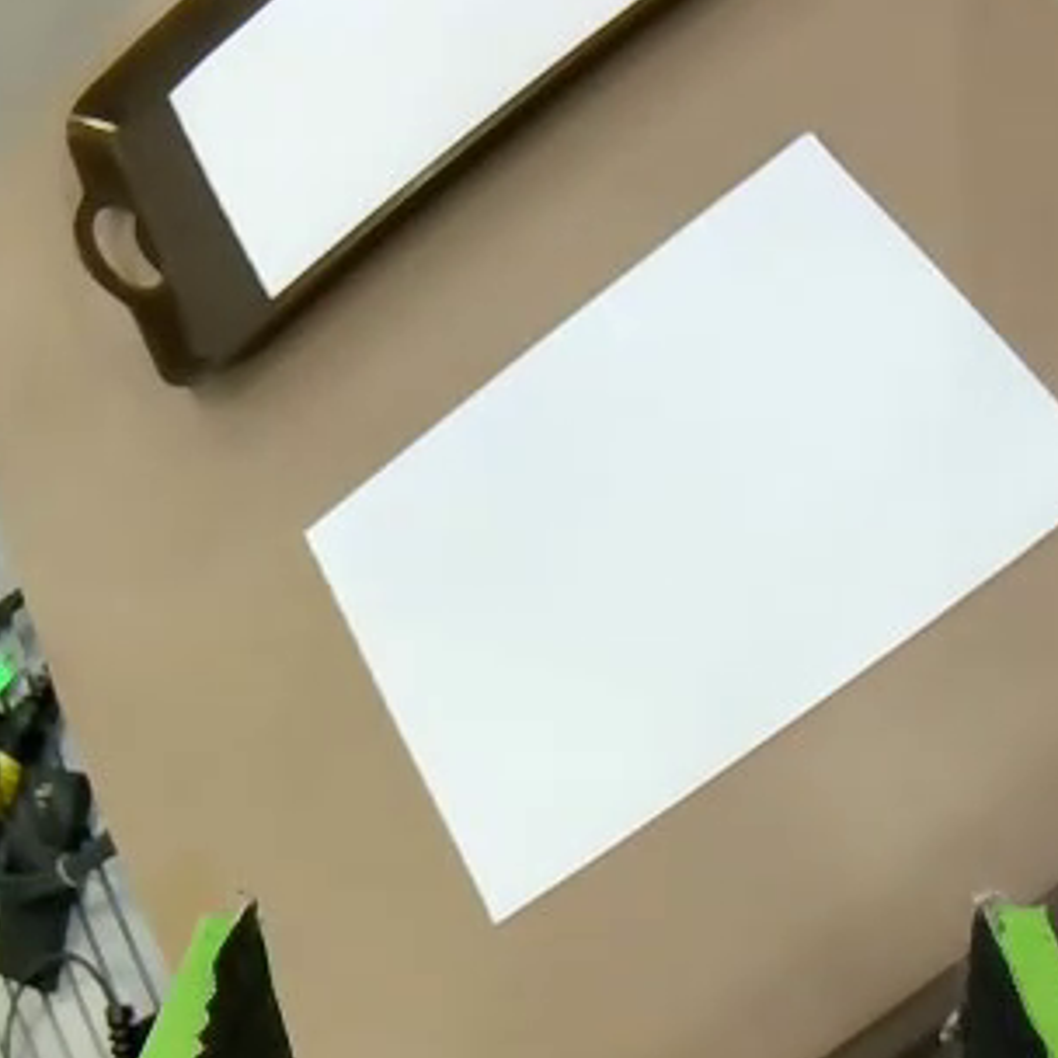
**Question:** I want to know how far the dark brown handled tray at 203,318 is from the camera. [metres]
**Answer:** Maybe 0.643 metres.

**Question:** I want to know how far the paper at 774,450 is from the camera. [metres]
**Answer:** Maybe 0.496 metres.

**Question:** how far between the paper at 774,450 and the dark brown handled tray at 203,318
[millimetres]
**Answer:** It comes to 334 millimetres.

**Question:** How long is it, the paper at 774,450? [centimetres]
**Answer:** I'd guess 29.4 centimetres.

